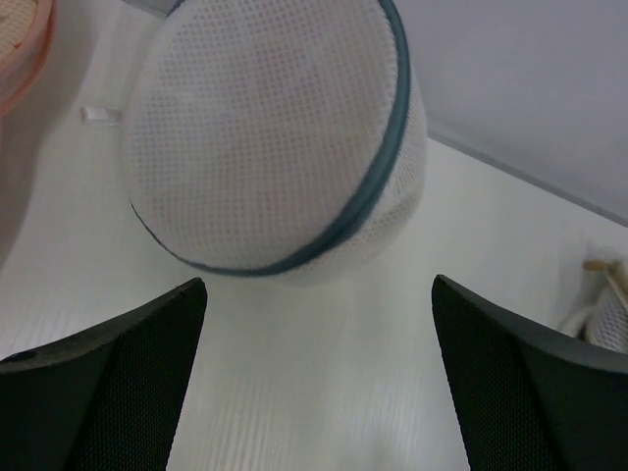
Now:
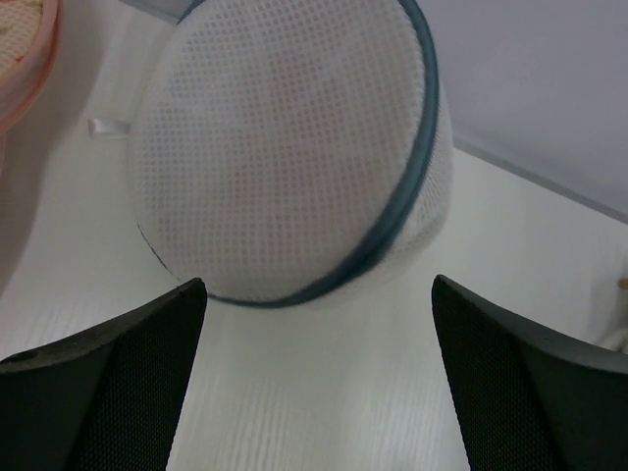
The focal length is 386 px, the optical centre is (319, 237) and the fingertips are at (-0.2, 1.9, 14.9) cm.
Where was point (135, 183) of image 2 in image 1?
[129, 165]
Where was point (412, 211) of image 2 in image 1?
[389, 181]
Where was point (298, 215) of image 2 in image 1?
[285, 189]
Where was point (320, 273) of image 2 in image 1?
[306, 239]
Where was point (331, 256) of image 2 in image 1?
[316, 224]
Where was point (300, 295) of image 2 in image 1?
[288, 261]
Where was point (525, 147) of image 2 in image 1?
[495, 138]
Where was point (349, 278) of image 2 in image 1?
[334, 243]
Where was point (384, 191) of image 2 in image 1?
[363, 163]
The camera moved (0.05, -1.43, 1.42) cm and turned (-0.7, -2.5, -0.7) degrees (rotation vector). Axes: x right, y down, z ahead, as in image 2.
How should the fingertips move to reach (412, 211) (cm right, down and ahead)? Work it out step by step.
Same point in image 1: (389, 181)
Lens distortion: small
Without the rotation = (389, 181) rotated by (0.7, 2.5, 0.7) degrees = (407, 177)
Parallax in y = 177 − 211 = -34 px
Pixels from centre = 177 − 237 = -60 px
Depth = (focal length × move down − pixels from centre × move ahead) ÷ parallax = (386 × (-1.43) − (-60) × 1.42) ÷ (-34) = (-551.98 − (-85.2)) ÷ (-34) = -466.78 ÷ (-34) = 13.7 cm
Right of the camera = (x − centre x) × depth ÷ focal length = (412 − 319) × 13.7 ÷ 386 = 3.3 cm
Down from the camera = (y − centre y) × depth ÷ focal length = (211 − 237) × 13.7 ÷ 386 = -0.9 cm
From the fingertips = (right, down, depth) − fingertips = (3.3, -0.9, 13.7) − (-0.2, 1.9, 14.9) = (3.5, -2.8, -1.2) cm
Between the fingers? no
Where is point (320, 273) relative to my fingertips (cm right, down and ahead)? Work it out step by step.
Same point in image 1: (306, 239)
Lens distortion: small
Without the rotation = (306, 239) rotated by (0.7, 2.5, 0.7) degrees = (323, 234)
Parallax in y = 234 − 273 = -39 px
Pixels from centre = 234 − 237 = -3 px
Depth = (focal length × move down − pixels from centre × move ahead) ÷ parallax = (386 × (-1.43) − (-3) × 1.42) ÷ (-39) = (-551.98 − (-4.26)) ÷ (-39) = -547.72 ÷ (-39) = 14.0 cm
Right of the camera = (x − centre x) × depth ÷ focal length = (320 − 319) × 14.0 ÷ 386 = 0.0 cm
Down from the camera = (y − centre y) × depth ÷ focal length = (273 − 237) × 14.0 ÷ 386 = 1.3 cm
From the fingertips = (right, down, depth) − fingertips = (0.0, 1.3, 14.0) − (-0.2, 1.9, 14.9) = (0.2, -0.6, -0.9) cm
Between the fingers? yes
